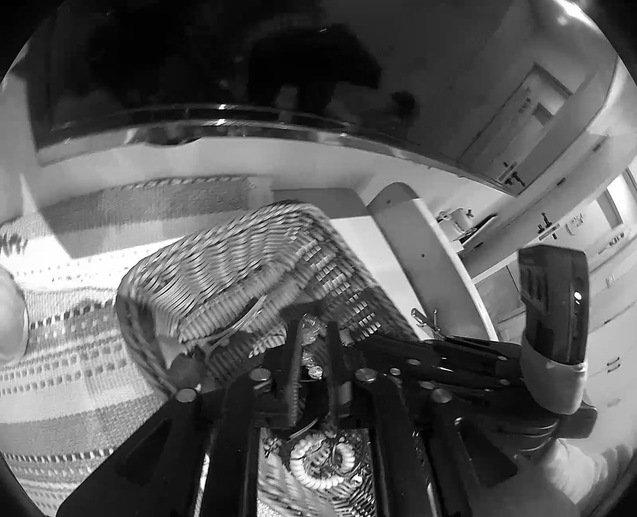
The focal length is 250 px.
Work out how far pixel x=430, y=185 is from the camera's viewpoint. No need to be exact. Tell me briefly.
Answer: 50 centimeters or so.
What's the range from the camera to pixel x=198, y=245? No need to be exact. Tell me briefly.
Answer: Roughly 15 centimeters from the viewpoint.
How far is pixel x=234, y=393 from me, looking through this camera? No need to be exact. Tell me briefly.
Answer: Somewhere near 7 centimeters.
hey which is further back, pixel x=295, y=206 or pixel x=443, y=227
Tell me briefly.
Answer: Looks like pixel x=443, y=227.
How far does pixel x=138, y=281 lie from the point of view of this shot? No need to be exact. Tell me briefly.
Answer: 12 centimeters from the camera.
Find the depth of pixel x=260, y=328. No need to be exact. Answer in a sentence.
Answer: I'd say 20 centimeters.
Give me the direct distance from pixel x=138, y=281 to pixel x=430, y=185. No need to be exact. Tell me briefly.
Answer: Best guess: 56 centimeters.
